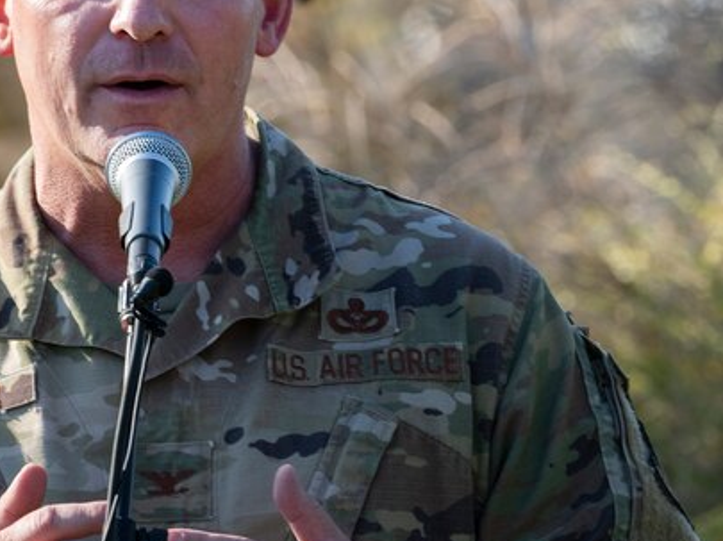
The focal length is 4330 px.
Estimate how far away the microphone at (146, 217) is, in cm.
510.2
